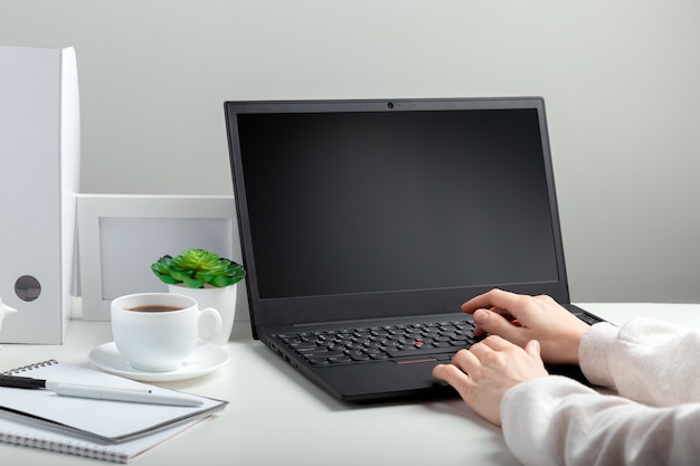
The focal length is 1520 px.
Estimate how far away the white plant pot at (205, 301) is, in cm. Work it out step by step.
Opposite edges: (168, 291), (236, 291)
Physical size ≈ 6.5 cm
Apparent size = 236 − 168 = 68 px
Distance = focal length × physical size ÷ apparent size = 1520 × 6.5 ÷ 68 = 145.3 cm
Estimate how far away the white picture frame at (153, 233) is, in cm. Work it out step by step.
Opposite edges: (77, 257), (240, 257)
Physical size ≈ 16.5 cm
Apparent size = 240 − 77 = 163 px
Distance = focal length × physical size ÷ apparent size = 1520 × 16.5 ÷ 163 = 153.9 cm
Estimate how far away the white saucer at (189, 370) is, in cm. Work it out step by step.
Opposite edges: (88, 357), (228, 361)
Physical size ≈ 12.4 cm
Apparent size = √((228 − 88)² + (361 − 357)²) = 140 px
Distance = focal length × physical size ÷ apparent size = 1520 × 12.4 ÷ 140 = 134.6 cm
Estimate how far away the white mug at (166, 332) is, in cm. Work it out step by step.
Opposite edges: (111, 331), (221, 331)
Physical size ≈ 9.5 cm
Apparent size = 221 − 111 = 110 px
Distance = focal length × physical size ÷ apparent size = 1520 × 9.5 ÷ 110 = 131.3 cm
